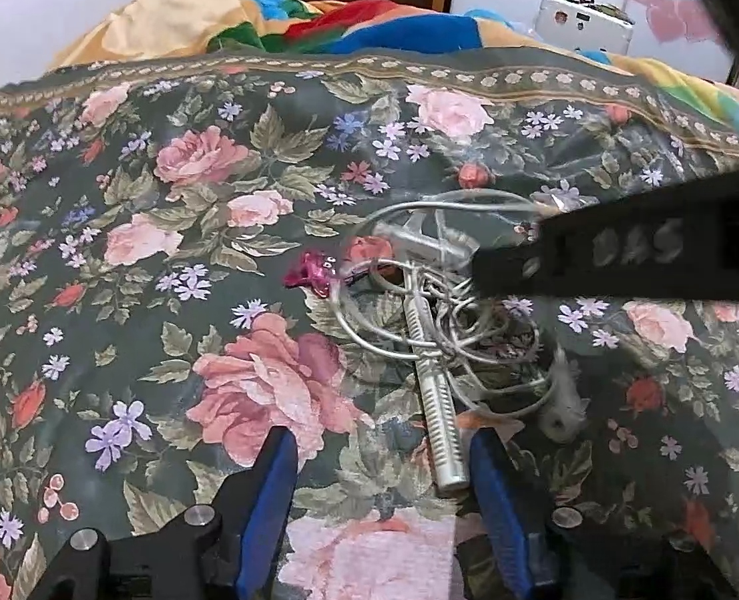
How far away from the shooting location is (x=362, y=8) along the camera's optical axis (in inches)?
14.86

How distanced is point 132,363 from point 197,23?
15.51 inches

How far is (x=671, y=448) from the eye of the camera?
11.7 cm

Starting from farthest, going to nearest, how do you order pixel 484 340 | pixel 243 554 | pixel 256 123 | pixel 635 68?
pixel 635 68, pixel 256 123, pixel 484 340, pixel 243 554

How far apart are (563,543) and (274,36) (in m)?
0.496

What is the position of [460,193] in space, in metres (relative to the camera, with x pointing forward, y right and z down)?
(0.209, 0.047, -0.057)

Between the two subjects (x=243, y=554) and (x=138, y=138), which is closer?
(x=243, y=554)

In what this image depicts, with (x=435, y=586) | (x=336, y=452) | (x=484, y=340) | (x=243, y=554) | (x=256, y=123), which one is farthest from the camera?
(x=256, y=123)

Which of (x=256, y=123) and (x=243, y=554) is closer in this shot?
(x=243, y=554)

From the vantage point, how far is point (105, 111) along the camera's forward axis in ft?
0.807

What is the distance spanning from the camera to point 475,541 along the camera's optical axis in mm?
99

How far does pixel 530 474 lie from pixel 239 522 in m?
0.089

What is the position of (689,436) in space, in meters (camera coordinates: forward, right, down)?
(0.121, 0.128, 0.052)

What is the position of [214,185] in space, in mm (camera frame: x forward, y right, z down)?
(215, -87, -66)

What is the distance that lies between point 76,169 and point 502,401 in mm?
307

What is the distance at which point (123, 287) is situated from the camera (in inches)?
6.50

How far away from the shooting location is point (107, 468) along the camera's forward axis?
0.106m

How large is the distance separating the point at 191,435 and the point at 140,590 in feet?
0.206

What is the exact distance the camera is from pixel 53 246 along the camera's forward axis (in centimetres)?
18.8

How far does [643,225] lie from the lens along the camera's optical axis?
0.047 m

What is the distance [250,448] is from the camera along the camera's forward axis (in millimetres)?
116

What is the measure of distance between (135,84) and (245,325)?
0.256 m

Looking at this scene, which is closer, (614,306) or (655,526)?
(655,526)
